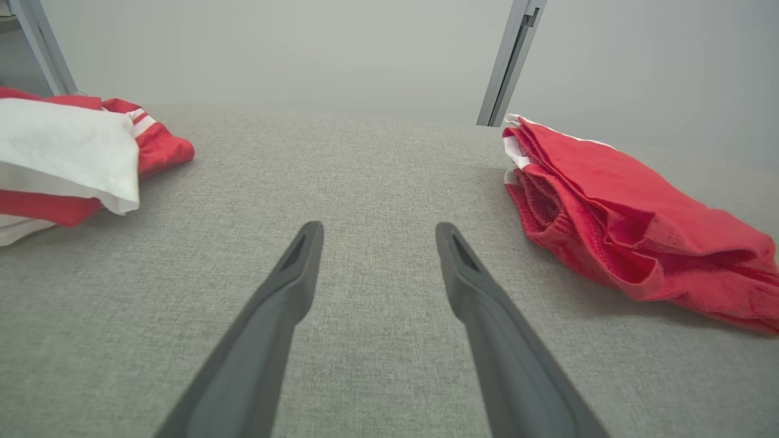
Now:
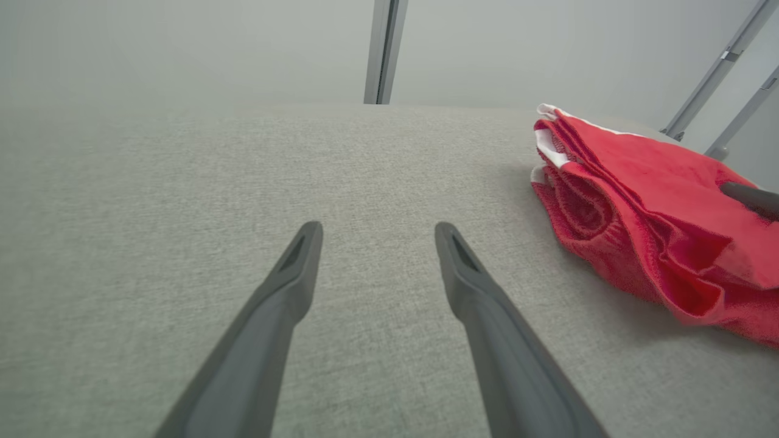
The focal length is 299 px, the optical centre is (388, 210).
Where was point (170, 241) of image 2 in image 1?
[379, 199]
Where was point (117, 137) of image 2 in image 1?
[327, 132]
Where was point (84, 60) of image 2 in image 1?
[270, 76]
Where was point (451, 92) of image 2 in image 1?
[563, 124]
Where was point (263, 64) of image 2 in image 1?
[399, 88]
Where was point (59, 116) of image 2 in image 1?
[284, 114]
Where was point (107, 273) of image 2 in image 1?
[347, 210]
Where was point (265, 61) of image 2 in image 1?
[400, 86]
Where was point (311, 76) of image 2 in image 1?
[435, 101]
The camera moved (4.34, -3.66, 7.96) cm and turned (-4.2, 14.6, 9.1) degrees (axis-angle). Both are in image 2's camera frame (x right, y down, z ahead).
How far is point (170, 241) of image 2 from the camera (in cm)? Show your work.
Match in image 1: (379, 199)
Lens distortion: small
With the camera's turn undone = (379, 199) rotated by (4.2, -14.6, -9.1) degrees = (297, 184)
Parallax in x = 297 - 170 = 127 px
Pixels from centre = 297 - 388 = -91 px
Depth = (focal length * move right - pixels from centre * move ahead) / parallax = (299 * 4.34 - (-91) * 7.96) / 127 = (1297.66 - (-724.36)) / 127 = 2022.02 / 127 = 15.9 cm
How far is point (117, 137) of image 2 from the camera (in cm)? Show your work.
Match in image 1: (327, 132)
Lens distortion: too large to triangulate
Depth: about 22.4 cm
